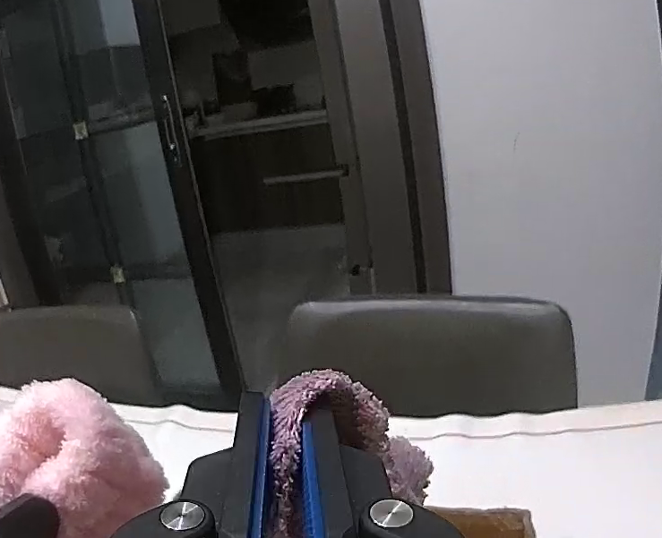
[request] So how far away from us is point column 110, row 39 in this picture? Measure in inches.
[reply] 57.0
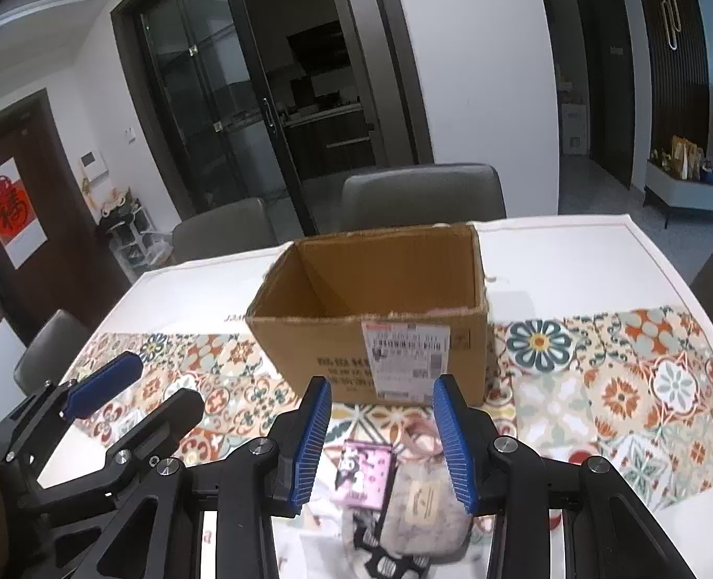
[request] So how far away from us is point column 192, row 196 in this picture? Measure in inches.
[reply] 71.2
